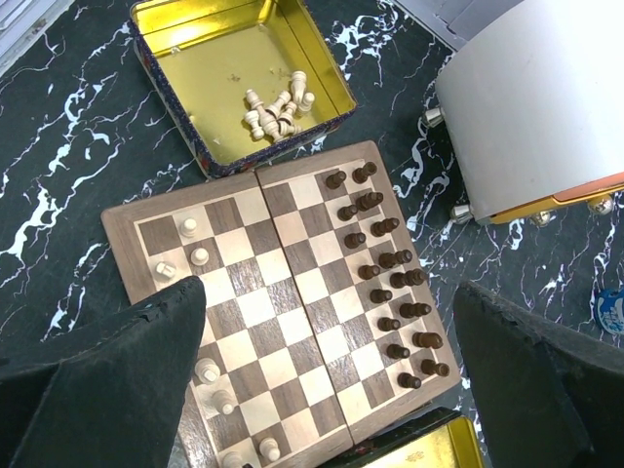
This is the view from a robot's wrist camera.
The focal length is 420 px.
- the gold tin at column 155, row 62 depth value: 38.6 centimetres.
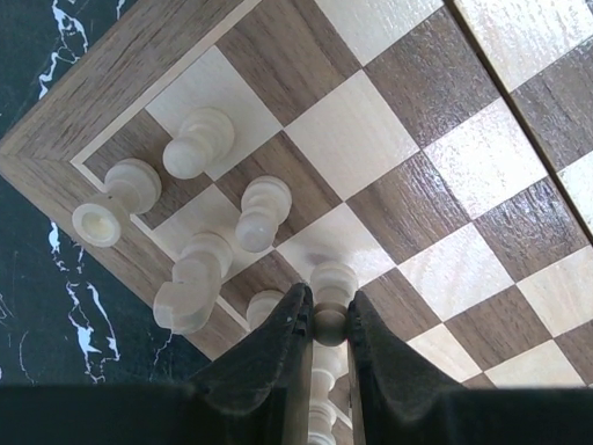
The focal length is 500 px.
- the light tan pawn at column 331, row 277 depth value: 16.2 centimetres.
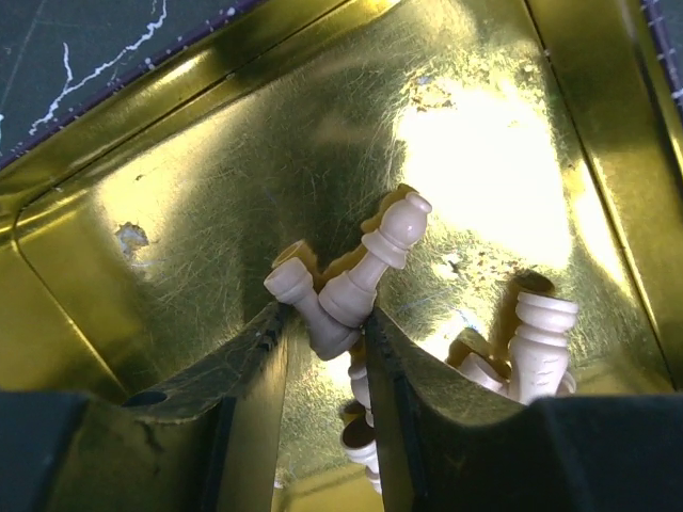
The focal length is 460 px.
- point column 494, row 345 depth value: 15.0 centimetres.
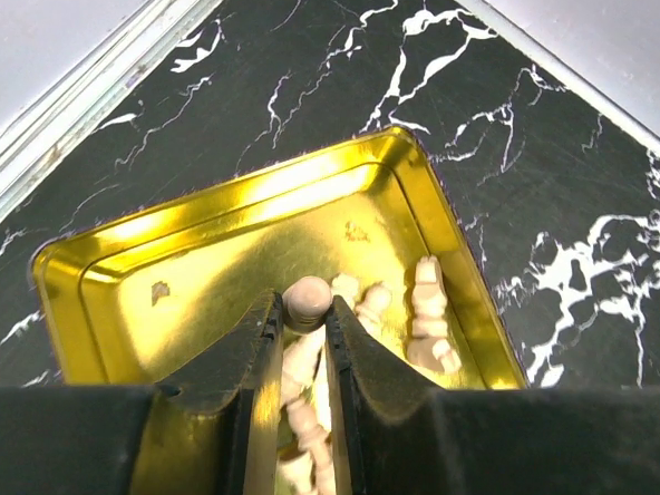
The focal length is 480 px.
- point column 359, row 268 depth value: 24.4 centimetres.
